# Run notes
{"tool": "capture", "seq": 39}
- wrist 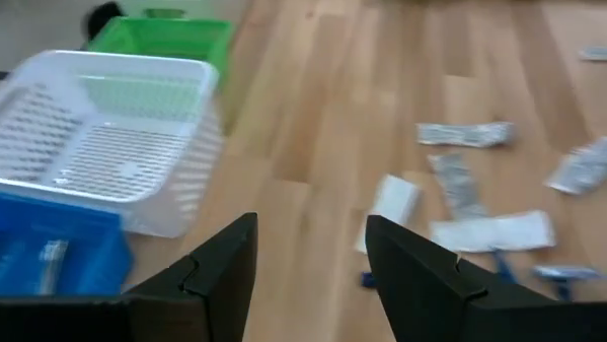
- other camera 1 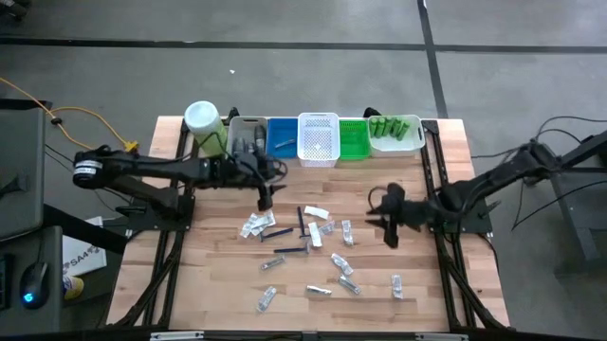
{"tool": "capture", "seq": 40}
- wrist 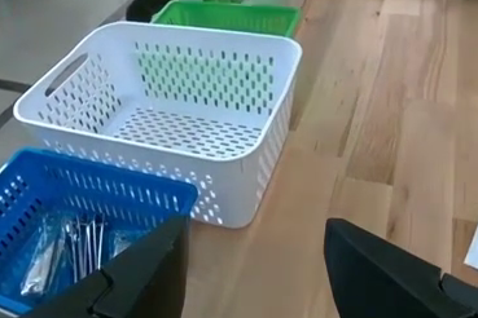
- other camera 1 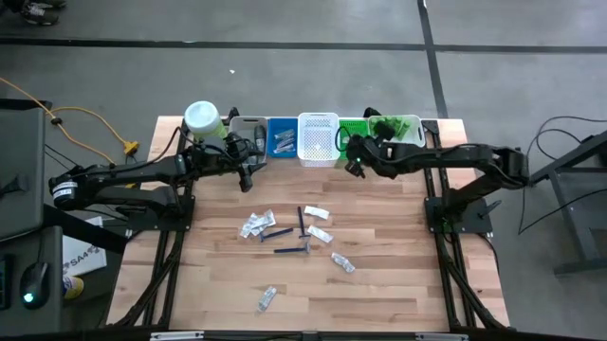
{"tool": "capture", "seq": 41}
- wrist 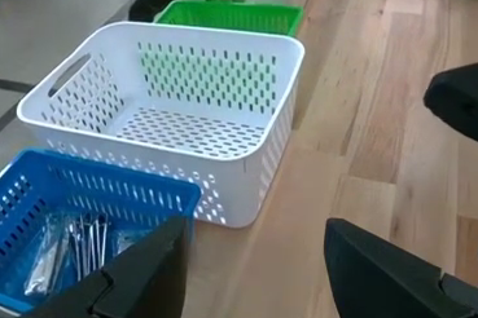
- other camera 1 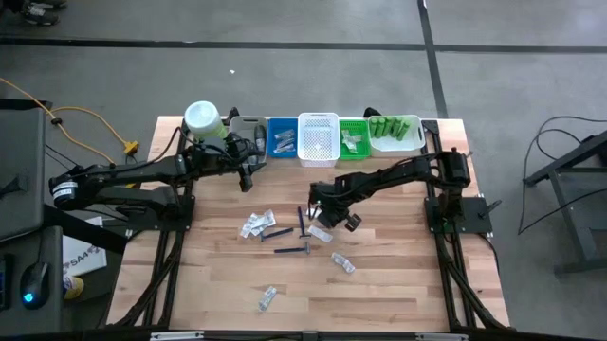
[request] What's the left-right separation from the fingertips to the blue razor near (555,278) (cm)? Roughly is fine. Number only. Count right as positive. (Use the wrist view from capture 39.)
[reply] 19
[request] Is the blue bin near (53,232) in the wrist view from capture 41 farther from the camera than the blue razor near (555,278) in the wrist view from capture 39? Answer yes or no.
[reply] Yes
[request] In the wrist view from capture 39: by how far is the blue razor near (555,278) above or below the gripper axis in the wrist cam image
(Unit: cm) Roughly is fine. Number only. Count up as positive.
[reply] -10
